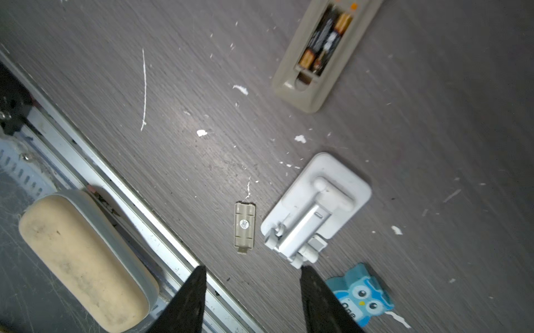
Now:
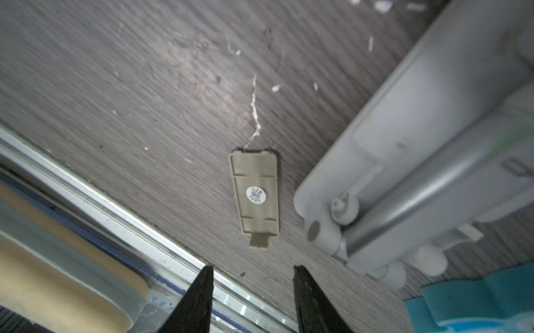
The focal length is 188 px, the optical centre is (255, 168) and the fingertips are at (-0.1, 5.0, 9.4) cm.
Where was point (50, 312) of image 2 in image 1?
[108, 289]
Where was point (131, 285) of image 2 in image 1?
[153, 284]
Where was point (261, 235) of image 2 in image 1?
[243, 248]
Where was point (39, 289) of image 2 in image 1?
[108, 271]
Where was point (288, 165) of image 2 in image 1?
[260, 211]
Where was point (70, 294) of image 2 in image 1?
[122, 279]
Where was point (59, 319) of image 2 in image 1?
[110, 295]
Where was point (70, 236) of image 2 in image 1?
[125, 244]
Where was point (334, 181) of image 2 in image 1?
[276, 219]
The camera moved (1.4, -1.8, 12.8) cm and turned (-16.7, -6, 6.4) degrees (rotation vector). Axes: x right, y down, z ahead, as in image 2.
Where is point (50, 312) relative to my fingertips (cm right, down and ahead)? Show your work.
Same point in image 1: (108, 289)
Lens distortion: small
With the camera's turn undone = (108, 289) rotated by (16.7, 6, -6.4) degrees = (162, 228)
Disparity in x = 162 - 50 = 112 px
Pixels from centre = 162 - 255 = -93 px
Depth = (focal length * move right - pixels from centre * move ahead) / disparity = (188 * 1.4 - (-93) * 12.8) / 112 = (263.2 - (-1190.4)) / 112 = 1453.6 / 112 = 13.0 cm
Right of the camera: about -14.3 cm
Down from the camera: about 9.5 cm
Offset = (right, down, depth) - fingertips = (-14.3, 9.5, 13.0) - (-0.1, 5.0, 9.4) = (-14.2, 4.5, 3.6) cm
Between the fingers? no
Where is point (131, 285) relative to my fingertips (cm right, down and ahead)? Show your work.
Same point in image 1: (153, 284)
Lens distortion: small
With the camera's turn undone = (153, 284) rotated by (16.7, 6, -6.4) degrees = (196, 223)
Disparity in x = 196 - 131 = 65 px
Pixels from centre = 196 - 255 = -59 px
Depth = (focal length * move right - pixels from centre * move ahead) / disparity = (188 * 1.4 - (-59) * 12.8) / 65 = (263.2 - (-755.2)) / 65 = 1018.4 / 65 = 15.7 cm
Right of the camera: about -10.4 cm
Down from the camera: about 9.2 cm
Offset = (right, down, depth) - fingertips = (-10.4, 9.2, 15.7) - (-0.1, 5.0, 9.4) = (-10.3, 4.2, 6.3) cm
Between the fingers? no
